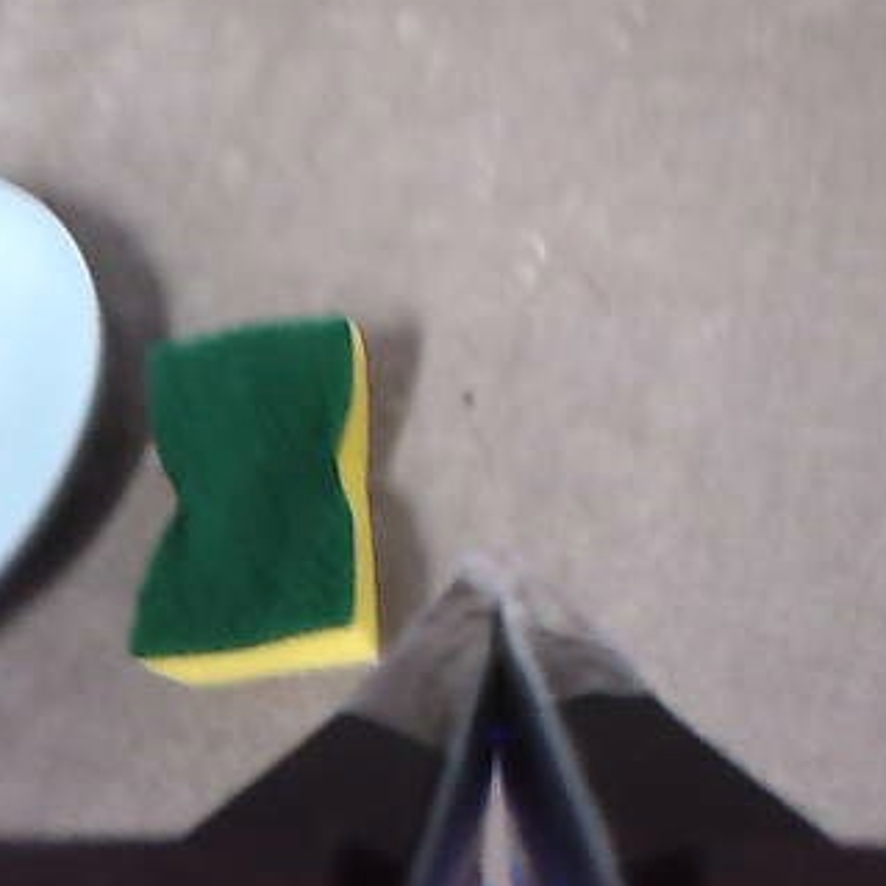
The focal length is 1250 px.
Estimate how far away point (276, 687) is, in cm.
36.4
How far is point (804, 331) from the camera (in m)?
0.37
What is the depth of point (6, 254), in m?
0.45
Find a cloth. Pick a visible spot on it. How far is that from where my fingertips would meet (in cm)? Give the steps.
Where the fingertips would meet: at (498, 599), depth ~ 13.4 cm
Cloth: at (251, 501), depth ~ 35.6 cm
Ahead = object depth - fingertip depth = 35.6 - 13.4 = 22.2 cm
Right of the fingertips ~ -7.0 cm
Down from the fingertips ~ 1.5 cm
Straight-line distance = sqrt(ahead**2 + right**2 + down**2) = sqrt(22.2**2 + (-7.0)**2 + 1.5**2) = 23.3 cm
